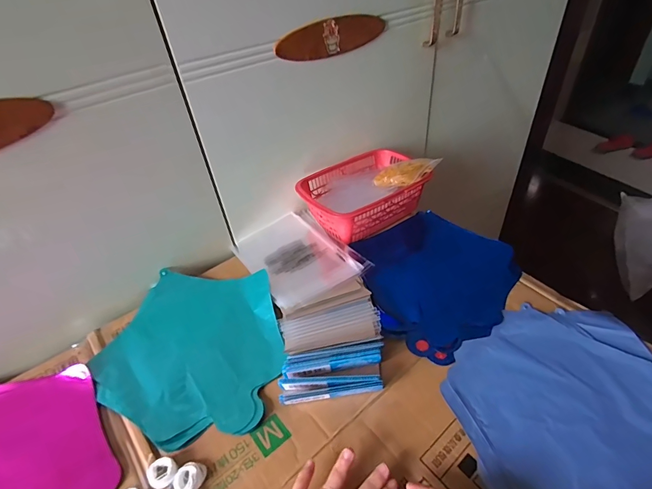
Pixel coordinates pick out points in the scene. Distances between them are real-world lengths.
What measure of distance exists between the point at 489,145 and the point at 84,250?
1304mm

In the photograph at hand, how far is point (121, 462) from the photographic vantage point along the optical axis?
423 mm

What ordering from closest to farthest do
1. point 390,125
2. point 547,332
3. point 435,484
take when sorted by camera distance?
point 435,484 → point 547,332 → point 390,125

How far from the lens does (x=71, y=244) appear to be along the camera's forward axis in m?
0.597

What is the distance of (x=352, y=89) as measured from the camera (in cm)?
79.0

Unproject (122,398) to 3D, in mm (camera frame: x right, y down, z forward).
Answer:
(-233, 179, 472)

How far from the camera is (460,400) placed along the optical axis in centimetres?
42.8

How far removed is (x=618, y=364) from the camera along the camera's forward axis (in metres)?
0.446

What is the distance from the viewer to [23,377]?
21.17 inches

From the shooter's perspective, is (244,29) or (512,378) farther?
(244,29)

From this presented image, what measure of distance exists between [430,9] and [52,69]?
603 millimetres

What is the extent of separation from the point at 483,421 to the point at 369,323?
0.174m

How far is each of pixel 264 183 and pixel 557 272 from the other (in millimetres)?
1973

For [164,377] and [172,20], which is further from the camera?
[172,20]

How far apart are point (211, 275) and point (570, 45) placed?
2.675m

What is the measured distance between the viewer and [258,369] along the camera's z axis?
48.1 cm

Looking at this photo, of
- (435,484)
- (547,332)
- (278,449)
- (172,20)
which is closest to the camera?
(435,484)

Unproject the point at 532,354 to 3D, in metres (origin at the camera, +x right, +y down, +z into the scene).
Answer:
(0.261, 0.139, 0.465)

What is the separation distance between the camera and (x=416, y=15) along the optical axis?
0.667m

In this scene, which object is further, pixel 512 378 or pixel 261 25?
pixel 261 25

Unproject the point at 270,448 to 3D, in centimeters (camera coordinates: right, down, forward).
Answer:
(-5.7, 21.7, 41.6)

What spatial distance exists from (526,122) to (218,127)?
3.217 ft

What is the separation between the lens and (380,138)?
0.853m
